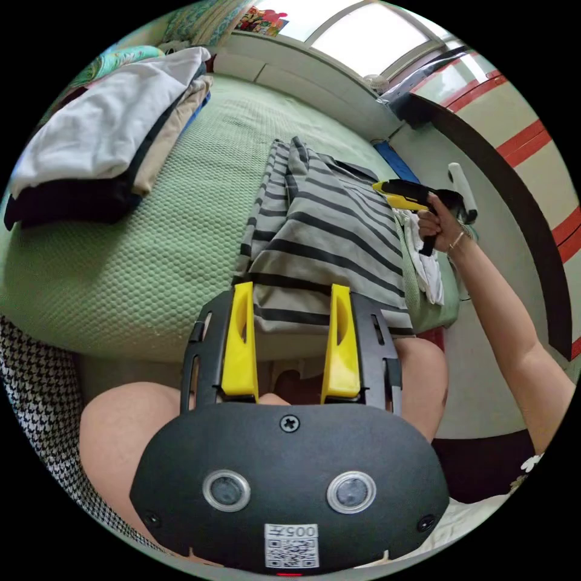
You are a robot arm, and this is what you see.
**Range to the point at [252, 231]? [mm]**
204 millimetres

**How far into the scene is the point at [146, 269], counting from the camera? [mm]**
146 millimetres

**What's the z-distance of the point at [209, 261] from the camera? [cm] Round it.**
18 centimetres

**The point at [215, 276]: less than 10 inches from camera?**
Yes

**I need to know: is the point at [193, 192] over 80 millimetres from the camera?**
Yes

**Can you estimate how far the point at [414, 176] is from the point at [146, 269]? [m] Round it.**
1.73 metres

